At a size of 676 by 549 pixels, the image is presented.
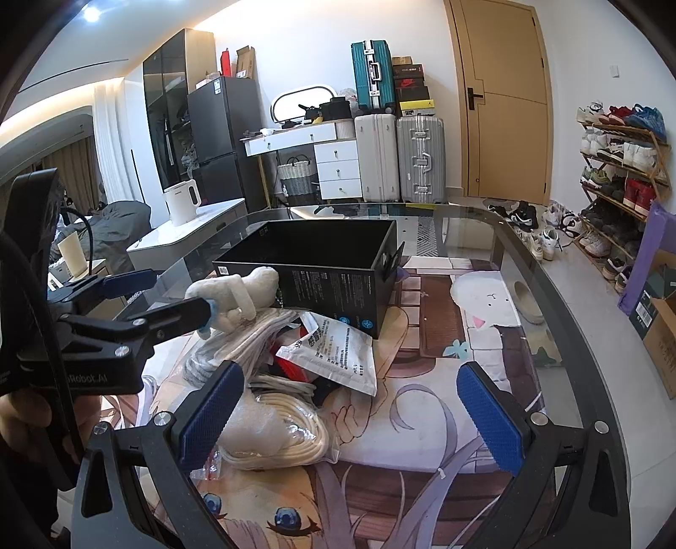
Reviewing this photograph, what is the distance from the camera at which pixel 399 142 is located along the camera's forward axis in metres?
1.64

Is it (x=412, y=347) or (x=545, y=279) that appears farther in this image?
(x=545, y=279)

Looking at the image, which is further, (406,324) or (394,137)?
(394,137)

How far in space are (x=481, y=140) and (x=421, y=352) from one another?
94.09 inches

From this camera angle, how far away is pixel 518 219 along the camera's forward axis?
143.6cm

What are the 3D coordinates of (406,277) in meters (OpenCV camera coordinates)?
(0.070, -0.019, 0.323)

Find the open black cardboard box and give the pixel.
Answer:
(320, 257)

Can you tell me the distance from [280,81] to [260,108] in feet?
1.18

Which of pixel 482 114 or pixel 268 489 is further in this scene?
pixel 482 114

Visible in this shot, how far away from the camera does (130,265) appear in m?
1.25

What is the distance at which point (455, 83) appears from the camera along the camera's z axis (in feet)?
5.10

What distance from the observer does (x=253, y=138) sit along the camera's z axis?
182.4cm

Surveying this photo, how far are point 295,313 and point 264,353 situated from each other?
5.0 centimetres

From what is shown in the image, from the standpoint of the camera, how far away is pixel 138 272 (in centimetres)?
17.2

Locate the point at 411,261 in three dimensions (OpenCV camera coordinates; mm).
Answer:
(86, -44, 356)

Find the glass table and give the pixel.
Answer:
(562, 295)

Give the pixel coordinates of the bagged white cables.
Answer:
(278, 435)

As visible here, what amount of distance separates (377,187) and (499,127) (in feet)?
4.29

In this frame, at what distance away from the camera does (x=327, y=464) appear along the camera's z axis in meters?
0.14

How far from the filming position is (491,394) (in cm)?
7.8
